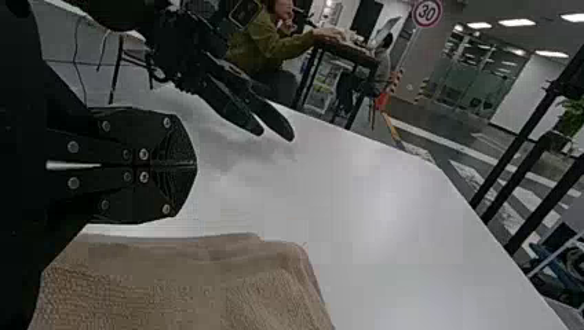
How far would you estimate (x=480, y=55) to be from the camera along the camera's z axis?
5.674 m

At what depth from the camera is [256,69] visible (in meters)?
1.657

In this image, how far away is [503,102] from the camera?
19.385ft

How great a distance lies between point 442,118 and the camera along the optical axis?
20.694ft

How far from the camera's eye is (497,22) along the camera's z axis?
5.483 meters

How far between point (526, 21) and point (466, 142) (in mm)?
2376

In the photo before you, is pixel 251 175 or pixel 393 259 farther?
pixel 251 175

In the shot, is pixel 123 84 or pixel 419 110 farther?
pixel 419 110

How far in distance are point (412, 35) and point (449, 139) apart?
84.78 inches

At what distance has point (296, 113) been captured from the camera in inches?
26.27

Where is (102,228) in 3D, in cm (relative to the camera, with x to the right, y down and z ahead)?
(-14.7, 5.0, 22.5)

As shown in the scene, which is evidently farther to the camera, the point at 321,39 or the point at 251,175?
the point at 321,39

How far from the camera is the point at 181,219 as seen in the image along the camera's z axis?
0.261 meters

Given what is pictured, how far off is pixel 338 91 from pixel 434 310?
3.897 meters

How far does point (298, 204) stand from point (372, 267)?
0.106 meters

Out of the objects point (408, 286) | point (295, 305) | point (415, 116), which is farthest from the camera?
point (415, 116)

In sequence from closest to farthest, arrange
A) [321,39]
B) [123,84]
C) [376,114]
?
[321,39] → [123,84] → [376,114]

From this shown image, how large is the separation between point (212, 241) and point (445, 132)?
646.7 cm

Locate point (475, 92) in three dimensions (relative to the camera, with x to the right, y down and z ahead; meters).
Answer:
(3.564, -1.414, 5.899)

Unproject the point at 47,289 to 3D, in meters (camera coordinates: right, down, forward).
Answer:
(-0.135, 0.069, 0.162)

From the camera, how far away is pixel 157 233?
0.239 metres

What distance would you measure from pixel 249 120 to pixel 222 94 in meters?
0.049

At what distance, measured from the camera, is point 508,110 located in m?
5.933
